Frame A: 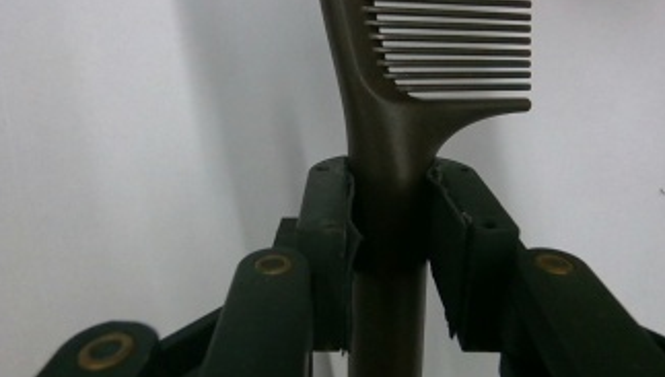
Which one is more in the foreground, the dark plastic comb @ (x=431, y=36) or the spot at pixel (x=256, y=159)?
The dark plastic comb @ (x=431, y=36).
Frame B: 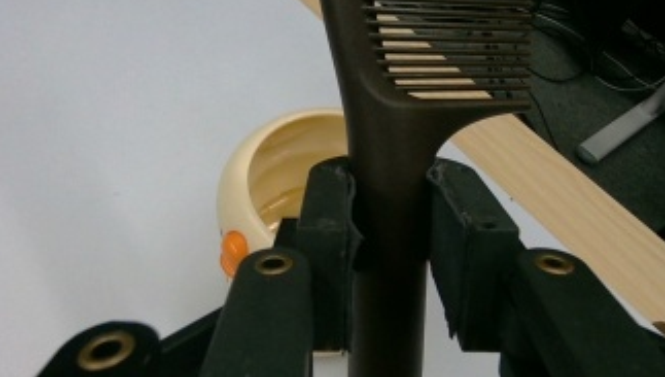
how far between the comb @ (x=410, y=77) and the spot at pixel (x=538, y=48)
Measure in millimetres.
Approx. 1742 mm.
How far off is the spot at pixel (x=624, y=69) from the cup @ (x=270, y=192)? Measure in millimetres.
Approx. 1746 mm.
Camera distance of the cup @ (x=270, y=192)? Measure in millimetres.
Approx. 249 mm.
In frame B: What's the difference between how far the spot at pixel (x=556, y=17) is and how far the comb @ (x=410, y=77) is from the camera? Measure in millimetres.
Approx. 1597 mm.
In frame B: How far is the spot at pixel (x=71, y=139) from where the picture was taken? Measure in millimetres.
Approx. 310 mm.
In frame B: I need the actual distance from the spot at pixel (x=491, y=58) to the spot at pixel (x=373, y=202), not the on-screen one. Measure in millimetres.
Approx. 40 mm.
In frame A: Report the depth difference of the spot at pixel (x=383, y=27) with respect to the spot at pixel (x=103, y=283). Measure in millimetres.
Approx. -54 mm.
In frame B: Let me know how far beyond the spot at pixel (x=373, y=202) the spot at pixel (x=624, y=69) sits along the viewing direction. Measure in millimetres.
Approx. 1449 mm.
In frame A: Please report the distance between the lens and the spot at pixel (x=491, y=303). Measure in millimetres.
Approx. 74 mm.
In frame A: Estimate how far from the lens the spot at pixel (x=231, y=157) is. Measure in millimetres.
Approx. 147 mm.
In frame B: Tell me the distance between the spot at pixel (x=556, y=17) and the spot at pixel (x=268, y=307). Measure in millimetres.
Approx. 1978 mm.
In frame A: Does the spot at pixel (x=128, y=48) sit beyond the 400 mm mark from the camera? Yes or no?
No.
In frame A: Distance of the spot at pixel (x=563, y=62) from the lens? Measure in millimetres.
Approx. 170 mm.
